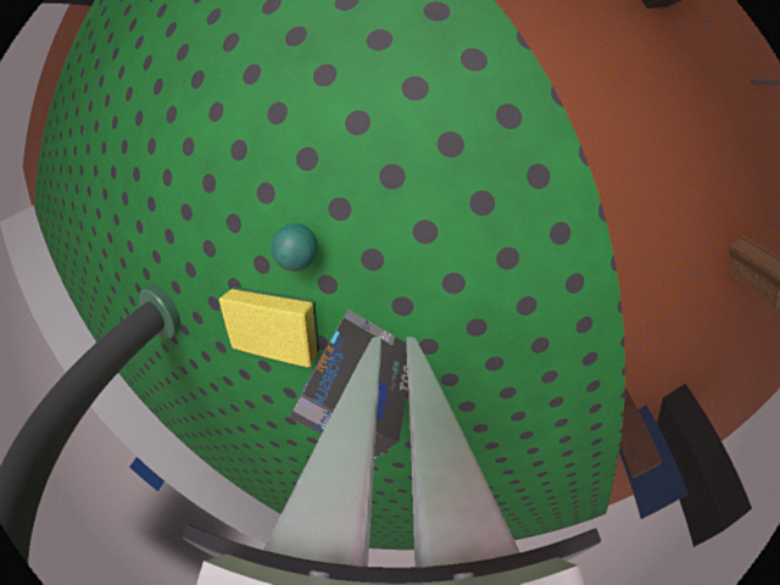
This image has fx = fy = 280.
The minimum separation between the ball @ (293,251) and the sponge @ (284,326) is 4 centimeters.
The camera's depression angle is 61 degrees.
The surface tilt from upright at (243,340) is 90 degrees.
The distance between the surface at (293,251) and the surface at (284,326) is 9 centimeters.
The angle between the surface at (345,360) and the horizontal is 90 degrees.
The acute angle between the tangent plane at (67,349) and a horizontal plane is 90 degrees.
